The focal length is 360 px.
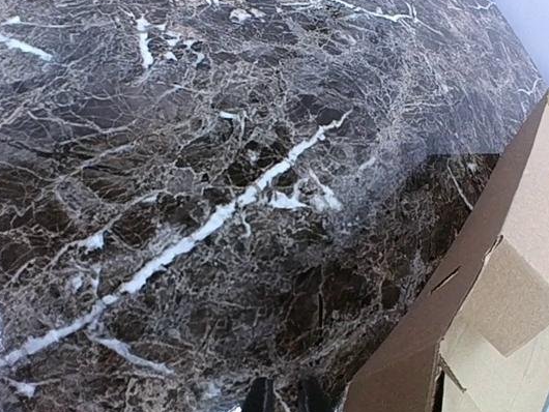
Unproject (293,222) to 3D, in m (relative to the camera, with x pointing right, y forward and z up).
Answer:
(0.010, 0.183, -0.008)

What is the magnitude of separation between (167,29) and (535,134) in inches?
9.38

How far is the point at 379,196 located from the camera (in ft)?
0.706

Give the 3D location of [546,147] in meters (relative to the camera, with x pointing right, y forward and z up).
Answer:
(0.169, 0.174, 0.036)

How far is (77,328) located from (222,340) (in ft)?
0.209

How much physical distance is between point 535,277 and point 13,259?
0.217 m

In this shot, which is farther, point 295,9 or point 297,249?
point 295,9

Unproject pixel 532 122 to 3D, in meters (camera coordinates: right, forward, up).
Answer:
(0.192, 0.211, 0.062)

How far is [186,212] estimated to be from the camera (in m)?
0.161

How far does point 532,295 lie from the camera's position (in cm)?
11.9

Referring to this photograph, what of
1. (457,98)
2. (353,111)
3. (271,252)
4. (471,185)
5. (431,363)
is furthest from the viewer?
(457,98)

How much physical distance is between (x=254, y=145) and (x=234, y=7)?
10.6 centimetres

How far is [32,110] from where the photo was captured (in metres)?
0.140

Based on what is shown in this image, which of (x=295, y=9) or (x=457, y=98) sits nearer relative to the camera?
(x=295, y=9)

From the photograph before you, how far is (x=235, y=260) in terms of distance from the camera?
164 millimetres

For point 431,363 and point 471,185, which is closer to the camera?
point 431,363

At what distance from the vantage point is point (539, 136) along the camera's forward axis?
179mm

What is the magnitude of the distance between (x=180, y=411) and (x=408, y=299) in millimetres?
144

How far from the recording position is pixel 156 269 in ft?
0.483

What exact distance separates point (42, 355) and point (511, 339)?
202 mm

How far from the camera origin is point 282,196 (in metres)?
0.185

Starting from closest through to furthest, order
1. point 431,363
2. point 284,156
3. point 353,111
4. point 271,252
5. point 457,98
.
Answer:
point 431,363 < point 271,252 < point 284,156 < point 353,111 < point 457,98

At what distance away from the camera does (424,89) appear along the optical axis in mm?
278
